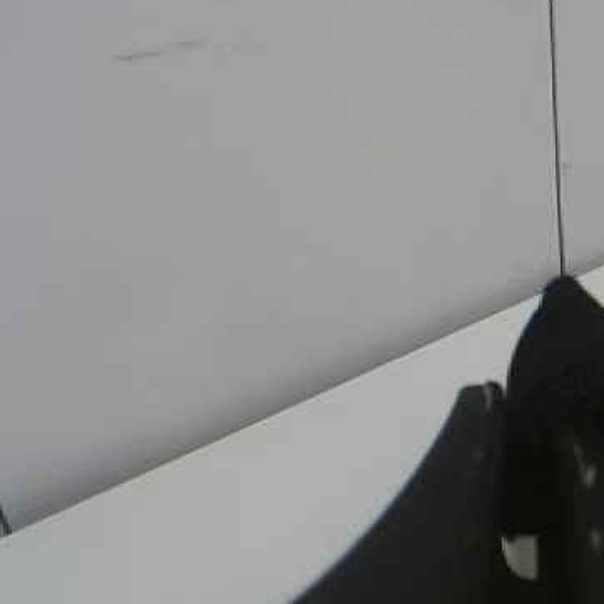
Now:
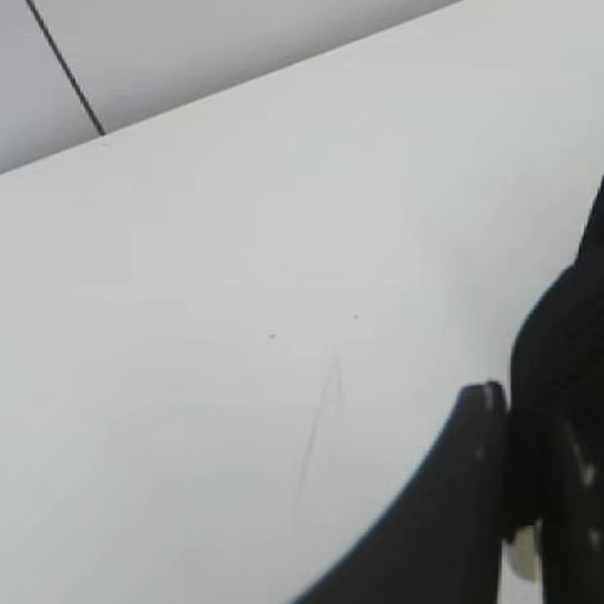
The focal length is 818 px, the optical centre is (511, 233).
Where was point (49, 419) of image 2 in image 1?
out of view
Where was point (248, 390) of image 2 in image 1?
out of view
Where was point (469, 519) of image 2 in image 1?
on the gripper
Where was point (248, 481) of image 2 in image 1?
out of view
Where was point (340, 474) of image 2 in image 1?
out of view
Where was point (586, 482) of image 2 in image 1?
on the gripper
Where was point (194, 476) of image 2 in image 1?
out of view
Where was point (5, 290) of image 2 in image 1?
out of view
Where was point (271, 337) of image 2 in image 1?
out of view
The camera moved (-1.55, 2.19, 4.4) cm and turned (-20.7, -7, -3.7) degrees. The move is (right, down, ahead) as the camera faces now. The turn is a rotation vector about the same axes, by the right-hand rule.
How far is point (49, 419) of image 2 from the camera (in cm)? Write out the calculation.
Same point in image 1: out of view, so can't triangulate
Estimated depth ≈ 37.9 cm
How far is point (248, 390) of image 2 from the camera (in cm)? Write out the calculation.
Same point in image 1: out of view, so can't triangulate
Estimated depth ≈ 38.4 cm
